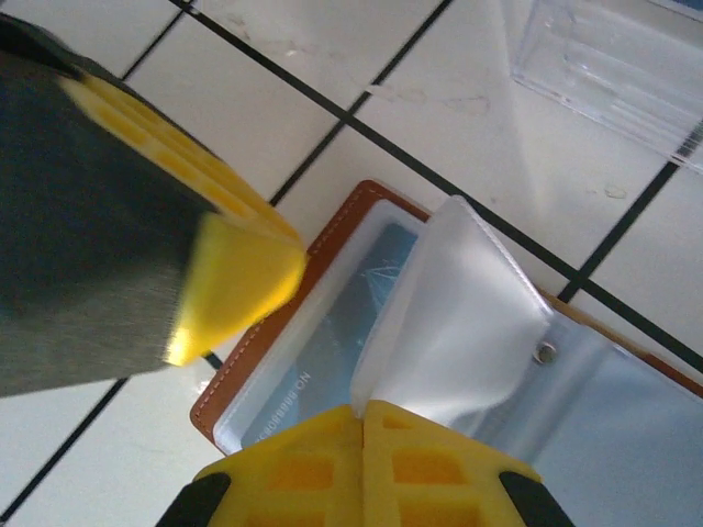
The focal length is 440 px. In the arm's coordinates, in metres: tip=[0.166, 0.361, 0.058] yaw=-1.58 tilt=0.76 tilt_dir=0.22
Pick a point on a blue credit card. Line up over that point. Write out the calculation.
Blue credit card: pixel (315, 383)
Going straight down, the gripper lands at: (391, 414)
Error right in the image ≈ -0.024 m
Error up in the image ≈ 0.011 m
Image right, in the arm's axes = (cos(yaw), sin(yaw)) = (cos(-1.58), sin(-1.58)) = (-0.009, -1.000)
Image up, in the arm's axes = (-sin(yaw), cos(yaw)) = (1.000, -0.009)
Move = error right × image right + error up × image up = -0.024 × (-0.009, -1.000) + 0.011 × (1.000, -0.009) = (0.011, 0.024) m
Goal = tip + move = (0.166, 0.361) + (0.011, 0.024) = (0.177, 0.385) m
Length of the move = √(0.011² + 0.024²) = 0.026 m
Already lined up (within 0.02 m)? 0.026 ≥ 0.02, so no
